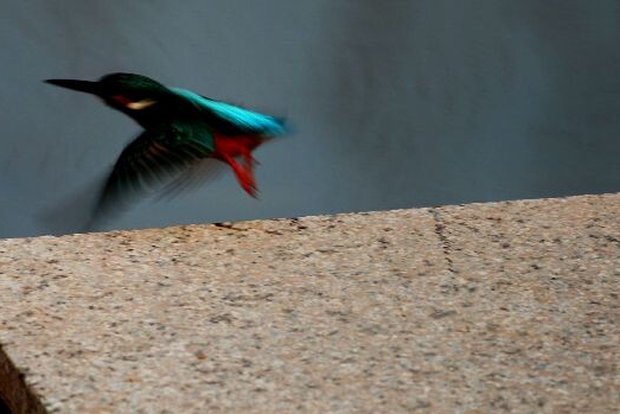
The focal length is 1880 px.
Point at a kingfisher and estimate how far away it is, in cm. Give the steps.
Location: (174, 137)
Endpoints: (45, 81), (286, 134)
Apparent size = √((286 - 45)² + (134 - 81)²) = 247 px
Actual size ≈ 16.0 cm
Depth = focal length · actual size / apparent size = 1880 · 16.0 / 247 = 121.8 cm
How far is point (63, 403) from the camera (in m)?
0.978
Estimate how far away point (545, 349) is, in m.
1.052
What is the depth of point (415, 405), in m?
0.985
